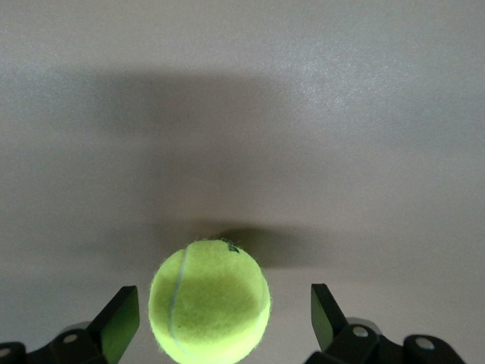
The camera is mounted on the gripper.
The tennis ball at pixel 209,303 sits 3cm from the gripper's fingertips.
